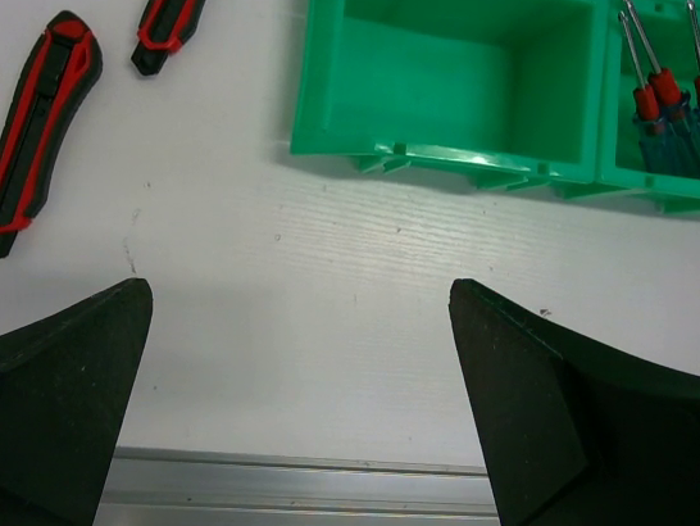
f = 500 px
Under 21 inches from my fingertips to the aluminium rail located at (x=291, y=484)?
yep
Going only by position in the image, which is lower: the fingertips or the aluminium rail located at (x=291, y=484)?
the aluminium rail located at (x=291, y=484)
